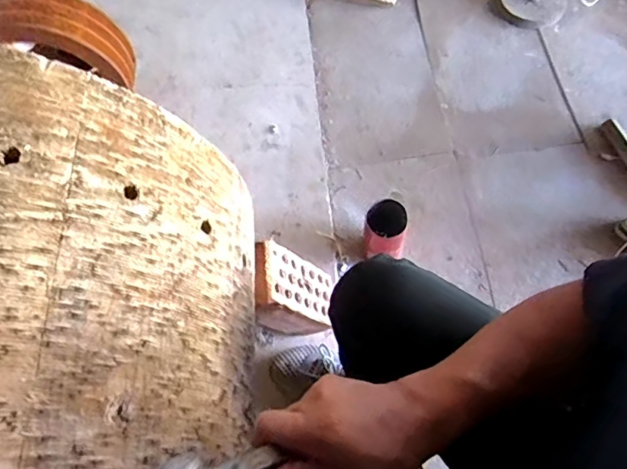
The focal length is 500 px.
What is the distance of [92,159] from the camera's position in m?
0.426

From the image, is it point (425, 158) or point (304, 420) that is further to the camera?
point (425, 158)

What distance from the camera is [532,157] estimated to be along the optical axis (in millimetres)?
1130

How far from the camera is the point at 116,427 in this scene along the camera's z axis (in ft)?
1.178

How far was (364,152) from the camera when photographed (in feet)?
3.839

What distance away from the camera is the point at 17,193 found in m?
0.377

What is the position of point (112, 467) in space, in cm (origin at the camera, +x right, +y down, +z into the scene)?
(-13.9, 16.2, 34.6)

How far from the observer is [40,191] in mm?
387

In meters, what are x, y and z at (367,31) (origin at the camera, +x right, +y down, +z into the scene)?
(0.143, -0.537, 1.320)

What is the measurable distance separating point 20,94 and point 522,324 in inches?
18.20

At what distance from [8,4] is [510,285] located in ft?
3.195

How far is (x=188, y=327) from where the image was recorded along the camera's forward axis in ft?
1.454

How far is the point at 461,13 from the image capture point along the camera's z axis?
1.340 m

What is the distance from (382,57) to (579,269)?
0.694 m

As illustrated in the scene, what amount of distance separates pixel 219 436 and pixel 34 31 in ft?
1.932

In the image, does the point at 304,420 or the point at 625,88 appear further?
the point at 625,88

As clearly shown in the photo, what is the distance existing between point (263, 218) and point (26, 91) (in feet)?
2.274

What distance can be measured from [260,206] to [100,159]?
67.8 cm

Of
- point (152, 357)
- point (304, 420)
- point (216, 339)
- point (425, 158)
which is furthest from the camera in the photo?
point (425, 158)

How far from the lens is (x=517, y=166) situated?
1120mm

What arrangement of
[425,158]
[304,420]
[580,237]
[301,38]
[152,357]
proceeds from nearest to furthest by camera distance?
[304,420] < [152,357] < [580,237] < [425,158] < [301,38]

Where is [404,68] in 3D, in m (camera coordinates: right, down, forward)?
(0.231, -0.420, 1.264)

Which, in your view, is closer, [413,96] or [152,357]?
[152,357]
